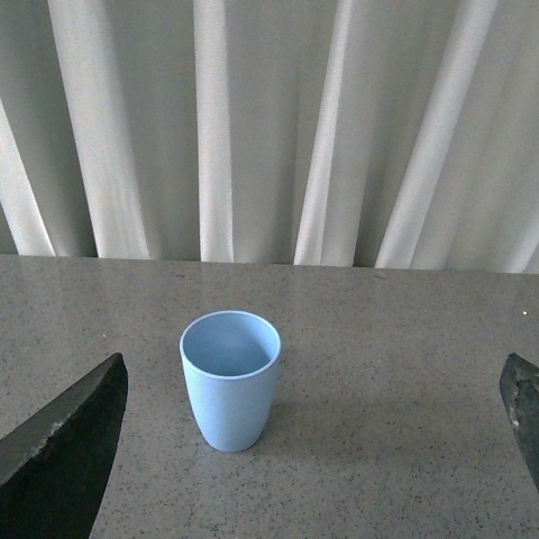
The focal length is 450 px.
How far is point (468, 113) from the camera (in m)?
0.527
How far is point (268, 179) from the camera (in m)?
0.594
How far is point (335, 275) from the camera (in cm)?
63.6
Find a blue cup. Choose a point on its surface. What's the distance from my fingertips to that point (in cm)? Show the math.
Where the fingertips would meet: at (307, 370), depth ≈ 10.2 cm
Blue cup: at (231, 381), depth ≈ 31.4 cm
Forward = object depth - fingertip depth = 31.4 - 10.2 = 21.2 cm
Right of the fingertips ≈ -3.4 cm
Down from the fingertips ≈ 5.2 cm
Total distance = √(forward² + right² + down²) = √(21.2² + (-3.4)² + 5.2²) = 22.1 cm
